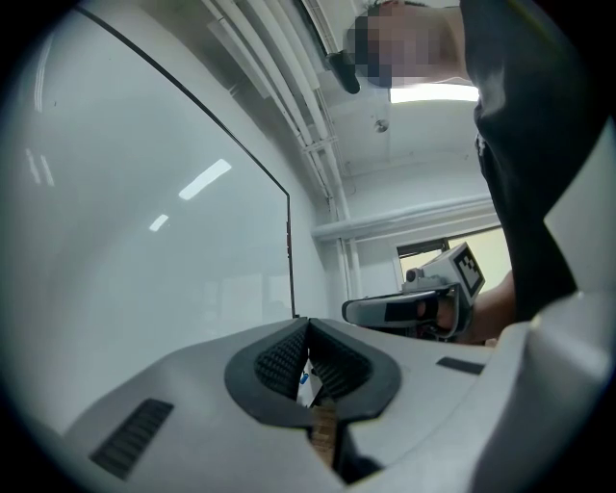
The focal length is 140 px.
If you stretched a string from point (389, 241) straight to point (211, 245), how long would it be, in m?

2.329 m

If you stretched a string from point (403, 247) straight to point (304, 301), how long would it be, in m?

1.777 m

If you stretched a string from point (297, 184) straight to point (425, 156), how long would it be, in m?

2.494 m

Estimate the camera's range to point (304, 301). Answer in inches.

53.9 in

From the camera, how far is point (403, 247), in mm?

2060 mm

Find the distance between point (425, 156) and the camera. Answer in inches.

79.0 in

